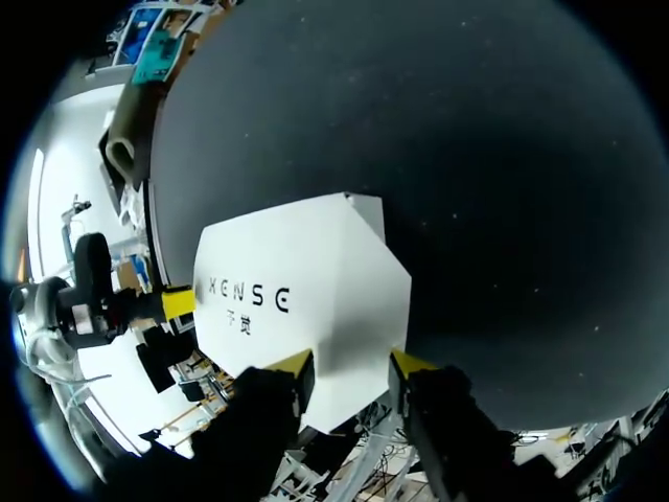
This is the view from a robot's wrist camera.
Query: Distance of the surface at <289, 151> from camera < 6.9 cm? Return a boolean.
Result: false
Query: Distance of the surface at <491, 183> from camera < 15 cm? Return a boolean.
Result: true
Query: Distance of the surface at <206, 175> from camera < 60 cm? Return a boolean.
Result: true
Query: Distance of the surface at <269, 143> from camera < 40 cm? Return a boolean.
Result: true
Query: Distance of the surface at <268, 305> from camera < 30 cm? Return a boolean.
Result: true
Query: Distance of the surface at <391, 104> from camera < 23 cm? Return a boolean.
Result: true
Query: Estimate depth: the surface at <527, 302>. Round it.
Result: approximately 11 cm
Query: How far would I have to move to get from the surface at <527, 302> to the surface at <269, 143> in a straight line? Round it.
Result: approximately 25 cm
